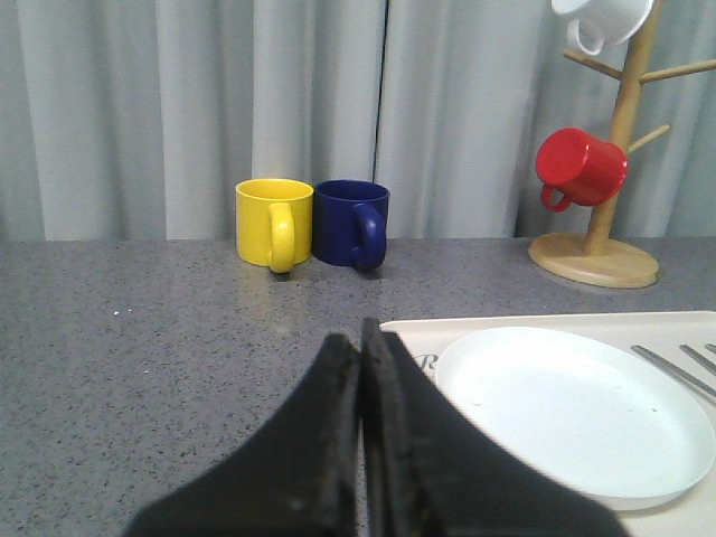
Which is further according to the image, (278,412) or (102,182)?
(102,182)

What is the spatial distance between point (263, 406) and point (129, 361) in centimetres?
12.4

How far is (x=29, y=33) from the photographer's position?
56.8 centimetres

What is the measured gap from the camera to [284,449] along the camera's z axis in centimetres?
7.3

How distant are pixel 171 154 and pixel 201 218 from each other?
8.6 cm

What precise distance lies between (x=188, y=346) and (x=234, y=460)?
1.358 ft

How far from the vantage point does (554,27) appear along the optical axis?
25.59 inches

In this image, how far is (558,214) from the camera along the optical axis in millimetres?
762

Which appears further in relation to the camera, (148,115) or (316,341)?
(148,115)

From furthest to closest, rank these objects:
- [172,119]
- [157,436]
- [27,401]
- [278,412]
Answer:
[172,119] > [27,401] > [157,436] > [278,412]

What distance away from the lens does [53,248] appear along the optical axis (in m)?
0.64

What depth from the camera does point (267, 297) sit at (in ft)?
1.80

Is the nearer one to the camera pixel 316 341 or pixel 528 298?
pixel 316 341

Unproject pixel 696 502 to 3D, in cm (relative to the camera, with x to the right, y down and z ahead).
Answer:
(20.1, 15.5, 32.8)

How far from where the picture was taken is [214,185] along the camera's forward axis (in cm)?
66.7

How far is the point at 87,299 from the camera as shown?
0.53 meters

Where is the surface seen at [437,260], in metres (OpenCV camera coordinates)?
(0.096, 0.020, 0.667)

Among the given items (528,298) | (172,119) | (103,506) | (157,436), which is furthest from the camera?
(172,119)

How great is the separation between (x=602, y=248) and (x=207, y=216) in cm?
48.4

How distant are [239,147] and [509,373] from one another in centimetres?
41.3

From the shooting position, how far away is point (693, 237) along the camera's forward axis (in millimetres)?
791

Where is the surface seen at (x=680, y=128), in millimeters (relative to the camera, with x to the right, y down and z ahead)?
(424, -152, 729)

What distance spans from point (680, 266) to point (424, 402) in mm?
710
